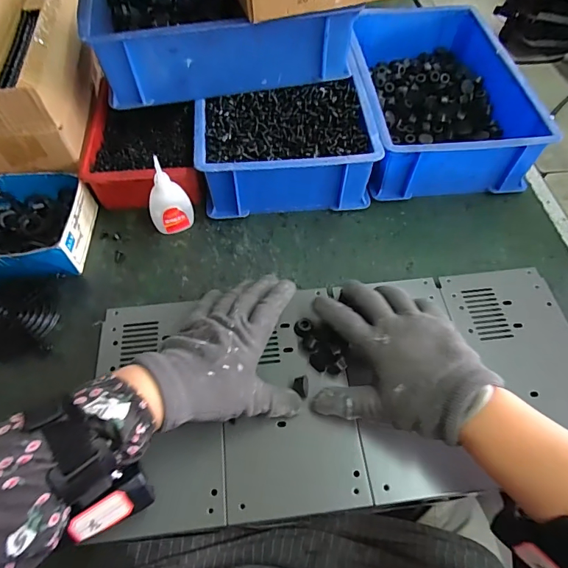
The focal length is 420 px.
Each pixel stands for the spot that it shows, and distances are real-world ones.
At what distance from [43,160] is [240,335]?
0.314 metres

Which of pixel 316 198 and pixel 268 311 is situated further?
pixel 316 198

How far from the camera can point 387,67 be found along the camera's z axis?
23.65 inches

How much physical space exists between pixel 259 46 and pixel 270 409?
1.240ft

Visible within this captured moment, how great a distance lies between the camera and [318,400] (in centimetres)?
35.3

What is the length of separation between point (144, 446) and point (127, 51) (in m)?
0.377

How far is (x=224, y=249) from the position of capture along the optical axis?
1.559 ft

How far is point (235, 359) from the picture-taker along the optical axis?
0.327 meters

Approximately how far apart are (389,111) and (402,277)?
0.810ft

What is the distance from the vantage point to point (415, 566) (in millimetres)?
486

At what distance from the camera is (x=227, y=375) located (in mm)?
317

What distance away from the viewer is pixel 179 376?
29.6cm

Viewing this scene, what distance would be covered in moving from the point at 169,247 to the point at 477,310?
1.116ft

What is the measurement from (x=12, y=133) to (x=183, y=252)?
0.210 m

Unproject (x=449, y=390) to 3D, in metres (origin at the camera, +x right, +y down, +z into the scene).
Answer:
(0.122, 0.078, 0.305)

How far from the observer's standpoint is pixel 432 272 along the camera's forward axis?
1.508 feet

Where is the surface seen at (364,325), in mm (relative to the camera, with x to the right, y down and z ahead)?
(69, 36, 356)

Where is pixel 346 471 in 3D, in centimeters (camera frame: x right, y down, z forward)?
(5.1, 15.4, 34.1)

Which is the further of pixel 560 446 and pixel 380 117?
pixel 380 117

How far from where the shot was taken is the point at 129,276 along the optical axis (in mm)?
455

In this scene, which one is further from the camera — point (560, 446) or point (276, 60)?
point (276, 60)

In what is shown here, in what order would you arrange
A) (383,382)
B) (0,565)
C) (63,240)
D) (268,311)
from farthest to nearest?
(63,240)
(268,311)
(383,382)
(0,565)

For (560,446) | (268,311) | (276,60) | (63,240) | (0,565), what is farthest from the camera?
(276,60)
